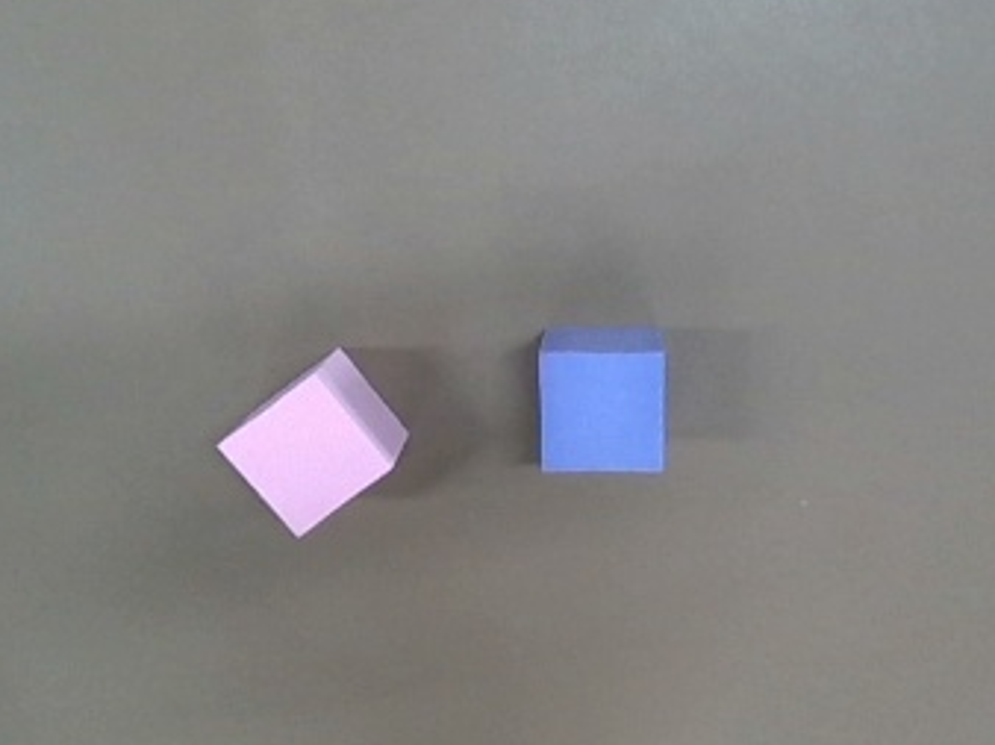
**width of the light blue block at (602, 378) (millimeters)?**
approx. 59 millimeters

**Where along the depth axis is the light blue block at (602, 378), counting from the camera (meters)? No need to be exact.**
approx. 0.54 meters

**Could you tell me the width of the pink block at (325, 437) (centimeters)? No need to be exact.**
approx. 7 centimeters

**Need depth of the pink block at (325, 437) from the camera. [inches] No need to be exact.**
approx. 21 inches

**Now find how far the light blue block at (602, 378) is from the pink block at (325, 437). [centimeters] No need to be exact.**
approx. 13 centimeters

